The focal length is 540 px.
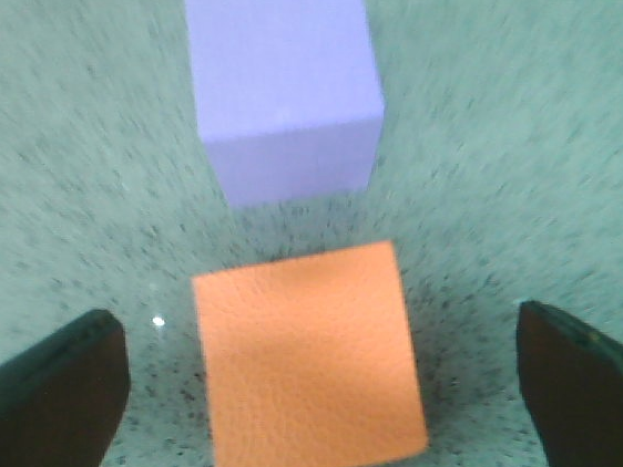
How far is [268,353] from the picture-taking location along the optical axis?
0.155 meters

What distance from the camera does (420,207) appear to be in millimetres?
232

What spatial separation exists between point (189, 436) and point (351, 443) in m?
0.083

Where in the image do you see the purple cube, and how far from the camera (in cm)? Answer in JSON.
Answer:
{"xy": [286, 83], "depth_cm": 18.2}

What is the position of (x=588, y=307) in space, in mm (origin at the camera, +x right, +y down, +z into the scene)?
(110, 29, 218)

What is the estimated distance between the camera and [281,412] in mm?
150

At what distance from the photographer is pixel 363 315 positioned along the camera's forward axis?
6.20 inches

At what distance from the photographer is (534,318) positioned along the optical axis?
3.65 inches

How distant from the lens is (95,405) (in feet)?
0.282

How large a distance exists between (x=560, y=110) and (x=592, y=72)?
0.026 meters

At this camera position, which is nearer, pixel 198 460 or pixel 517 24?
pixel 198 460

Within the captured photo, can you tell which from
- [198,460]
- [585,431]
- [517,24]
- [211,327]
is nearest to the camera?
[585,431]

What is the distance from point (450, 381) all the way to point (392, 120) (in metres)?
0.115

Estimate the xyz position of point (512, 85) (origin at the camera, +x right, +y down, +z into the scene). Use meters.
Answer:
(0.093, -0.068, 0.250)

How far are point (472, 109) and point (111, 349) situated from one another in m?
0.203

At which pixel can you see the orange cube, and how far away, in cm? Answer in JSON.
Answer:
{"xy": [308, 365], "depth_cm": 15.3}

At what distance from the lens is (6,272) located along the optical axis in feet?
0.742

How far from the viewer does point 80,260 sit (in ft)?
0.745

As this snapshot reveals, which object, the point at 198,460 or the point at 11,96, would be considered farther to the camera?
the point at 11,96
